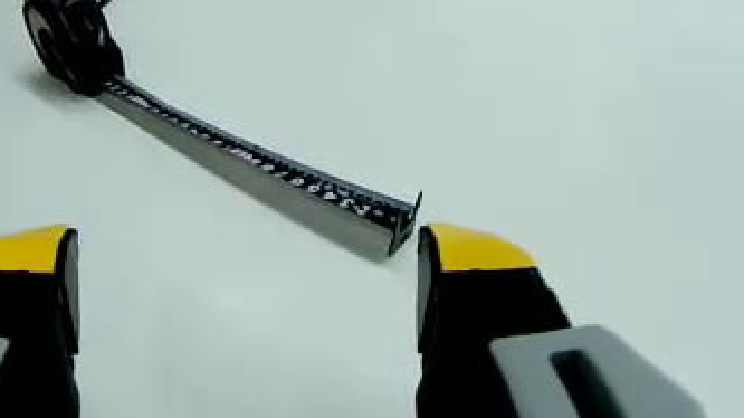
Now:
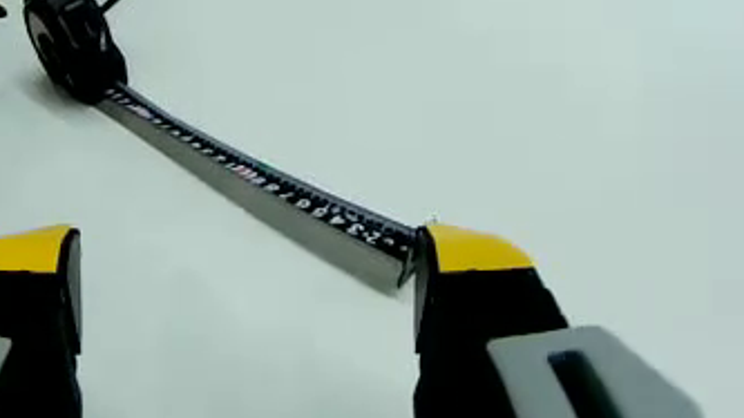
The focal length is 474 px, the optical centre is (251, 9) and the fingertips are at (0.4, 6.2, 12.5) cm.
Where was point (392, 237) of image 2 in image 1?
[382, 209]
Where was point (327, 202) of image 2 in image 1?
[320, 179]
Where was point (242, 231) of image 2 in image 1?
[239, 209]
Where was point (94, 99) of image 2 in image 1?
[93, 91]
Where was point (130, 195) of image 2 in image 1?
[130, 186]
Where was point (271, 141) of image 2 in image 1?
[270, 126]
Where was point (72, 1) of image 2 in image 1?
out of view
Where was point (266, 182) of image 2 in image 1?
[262, 162]
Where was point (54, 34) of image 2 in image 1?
[54, 29]
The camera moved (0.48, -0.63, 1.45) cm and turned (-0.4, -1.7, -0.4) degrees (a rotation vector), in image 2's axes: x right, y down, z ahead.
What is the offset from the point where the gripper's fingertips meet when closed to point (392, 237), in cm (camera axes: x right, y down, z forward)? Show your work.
Same point in image 1: (382, 209)
Lens distortion: too large to triangulate
Depth ≈ 17.9 cm
Right of the camera ≈ 6.0 cm
Down from the camera ≈ 9.7 cm
Offset = (right, down, depth) - fingertips = (6.0, 9.7, 17.9) - (0.4, 6.2, 12.5) = (5.6, 3.5, 5.4) cm
Between the fingers? no
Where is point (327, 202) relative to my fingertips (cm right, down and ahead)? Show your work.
Same point in image 1: (320, 179)
Lens distortion: too large to triangulate
Depth ≈ 20.7 cm
Right of the camera ≈ 3.6 cm
Down from the camera ≈ 9.0 cm
Offset = (right, down, depth) - fingertips = (3.6, 9.0, 20.7) - (0.4, 6.2, 12.5) = (3.2, 2.8, 8.2) cm
Between the fingers? no
